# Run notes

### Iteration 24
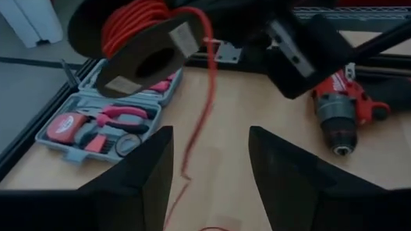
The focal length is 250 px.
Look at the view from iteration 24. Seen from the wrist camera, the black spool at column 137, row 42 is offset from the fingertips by thirty-five millimetres to the left.

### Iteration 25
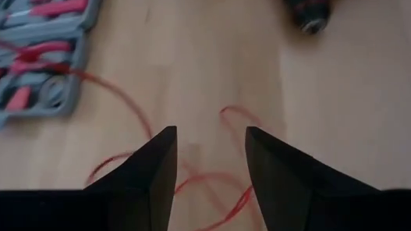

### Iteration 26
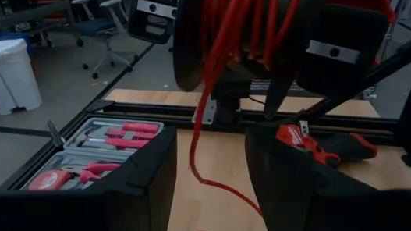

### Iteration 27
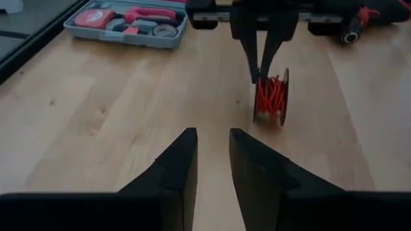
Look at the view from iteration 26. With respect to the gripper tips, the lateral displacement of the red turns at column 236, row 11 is four millimetres to the right.
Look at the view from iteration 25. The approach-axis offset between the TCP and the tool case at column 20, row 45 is two hundred seventy-nine millimetres.
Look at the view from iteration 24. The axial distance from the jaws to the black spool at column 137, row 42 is twenty-six millimetres.
